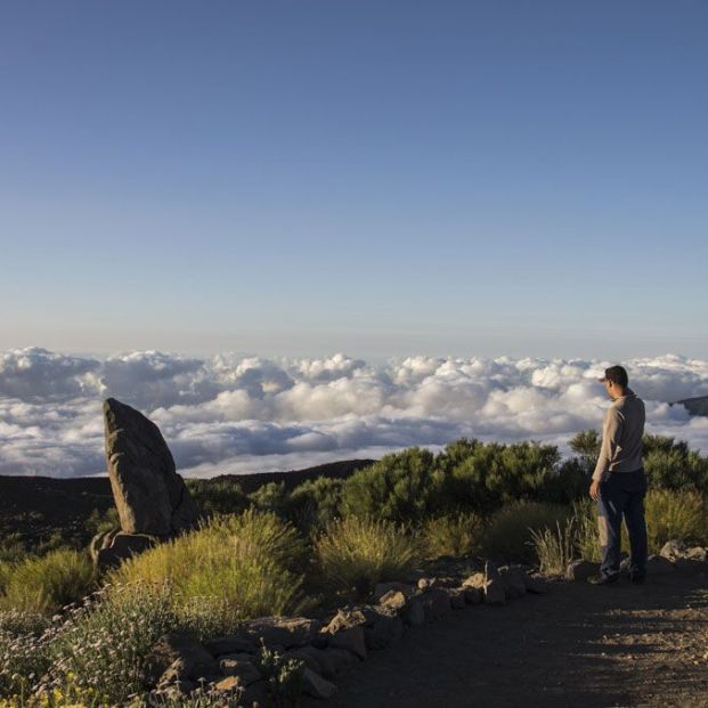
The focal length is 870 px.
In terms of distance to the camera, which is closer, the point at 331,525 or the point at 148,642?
the point at 148,642

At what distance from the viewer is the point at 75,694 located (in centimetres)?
614

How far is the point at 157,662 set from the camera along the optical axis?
6.55m

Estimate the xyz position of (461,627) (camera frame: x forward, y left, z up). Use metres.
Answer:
(8.66, -1.07, -2.73)

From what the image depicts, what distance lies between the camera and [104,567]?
13734 mm

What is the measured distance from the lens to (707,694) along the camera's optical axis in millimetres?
6641

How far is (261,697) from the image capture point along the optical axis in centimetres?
627

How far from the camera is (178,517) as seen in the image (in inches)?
599

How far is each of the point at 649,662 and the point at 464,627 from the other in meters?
1.87

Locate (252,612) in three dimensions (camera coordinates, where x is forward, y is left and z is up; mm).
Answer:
(8703, 1017, -2593)

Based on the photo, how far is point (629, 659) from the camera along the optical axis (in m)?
7.55

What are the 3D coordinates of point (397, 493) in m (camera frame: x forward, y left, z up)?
(15.91, -0.79, -2.55)

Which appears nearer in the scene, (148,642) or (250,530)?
(148,642)

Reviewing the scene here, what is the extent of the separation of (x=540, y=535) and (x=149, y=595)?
20.1 feet

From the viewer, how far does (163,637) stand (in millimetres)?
6746

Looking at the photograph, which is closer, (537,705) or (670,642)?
(537,705)

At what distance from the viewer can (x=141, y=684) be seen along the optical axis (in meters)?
6.46

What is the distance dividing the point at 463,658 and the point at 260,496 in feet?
43.7

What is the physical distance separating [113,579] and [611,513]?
609 centimetres

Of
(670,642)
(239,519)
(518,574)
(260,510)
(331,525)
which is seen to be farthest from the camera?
(260,510)

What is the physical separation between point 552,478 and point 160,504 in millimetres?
7106

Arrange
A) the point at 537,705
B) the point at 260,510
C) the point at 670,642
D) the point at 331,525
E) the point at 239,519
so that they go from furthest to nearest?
1. the point at 260,510
2. the point at 331,525
3. the point at 239,519
4. the point at 670,642
5. the point at 537,705

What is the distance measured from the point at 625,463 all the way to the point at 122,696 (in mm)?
6259
